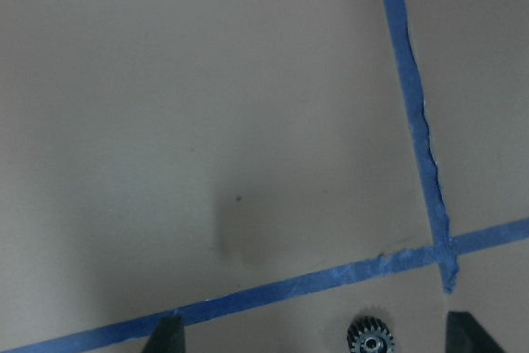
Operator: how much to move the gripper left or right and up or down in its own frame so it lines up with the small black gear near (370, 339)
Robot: 32mm to the right, 32mm down
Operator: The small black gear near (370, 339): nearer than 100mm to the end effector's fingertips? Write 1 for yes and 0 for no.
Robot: 1
